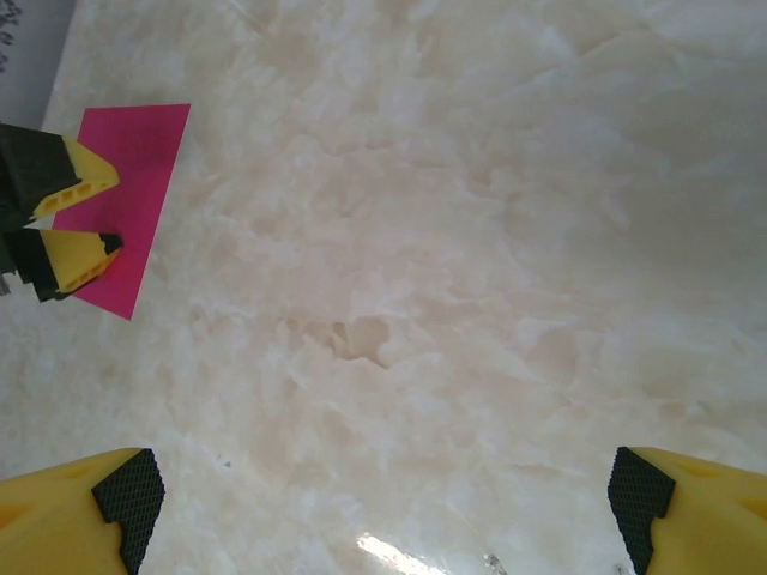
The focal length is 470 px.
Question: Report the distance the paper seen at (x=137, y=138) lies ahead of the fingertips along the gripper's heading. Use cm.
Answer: 38.6 centimeters

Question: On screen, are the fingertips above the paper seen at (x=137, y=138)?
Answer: no

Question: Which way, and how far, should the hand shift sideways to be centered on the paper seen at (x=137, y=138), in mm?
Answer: 228 millimeters left

